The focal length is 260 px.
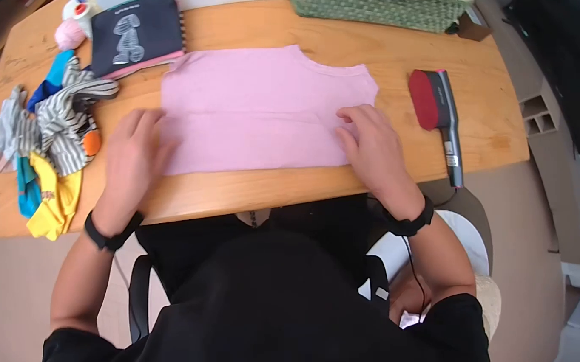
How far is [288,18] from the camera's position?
45.4 cm

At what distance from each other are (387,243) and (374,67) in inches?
24.34

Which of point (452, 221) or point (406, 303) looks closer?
point (406, 303)

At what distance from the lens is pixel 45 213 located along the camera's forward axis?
1.059 feet

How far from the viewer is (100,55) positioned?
33.0 cm

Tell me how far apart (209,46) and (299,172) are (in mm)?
292

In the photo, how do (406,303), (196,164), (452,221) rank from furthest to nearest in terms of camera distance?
(452,221) → (406,303) → (196,164)

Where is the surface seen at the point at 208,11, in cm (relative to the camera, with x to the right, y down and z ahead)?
(-15.0, -34.2, 42.5)

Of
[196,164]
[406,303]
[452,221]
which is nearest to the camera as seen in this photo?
[196,164]

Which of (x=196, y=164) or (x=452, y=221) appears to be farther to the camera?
(x=452, y=221)

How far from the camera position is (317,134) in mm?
436

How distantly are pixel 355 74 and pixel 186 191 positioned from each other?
36.5cm

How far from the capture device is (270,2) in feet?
1.467

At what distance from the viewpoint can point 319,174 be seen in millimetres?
447

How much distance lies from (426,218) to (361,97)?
242 millimetres

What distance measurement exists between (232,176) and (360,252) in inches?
13.47

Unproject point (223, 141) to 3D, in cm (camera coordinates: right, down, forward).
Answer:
(-10.5, -6.4, 40.7)

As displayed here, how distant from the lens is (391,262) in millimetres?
827

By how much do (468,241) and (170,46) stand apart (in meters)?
1.231

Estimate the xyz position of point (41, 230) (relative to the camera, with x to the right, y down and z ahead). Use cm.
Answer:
(-46.1, 9.3, 31.7)

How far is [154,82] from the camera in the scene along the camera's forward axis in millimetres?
409

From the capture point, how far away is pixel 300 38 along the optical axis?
46.1 centimetres
